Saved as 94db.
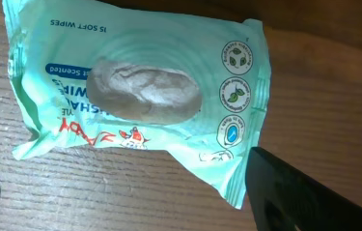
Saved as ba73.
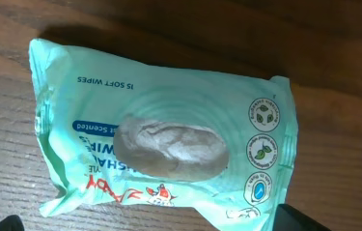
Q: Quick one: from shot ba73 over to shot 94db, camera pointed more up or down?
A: down
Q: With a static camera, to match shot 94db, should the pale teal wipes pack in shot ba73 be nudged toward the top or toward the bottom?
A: toward the top
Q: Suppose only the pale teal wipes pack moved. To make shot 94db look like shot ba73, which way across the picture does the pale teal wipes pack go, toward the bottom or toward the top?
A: toward the bottom
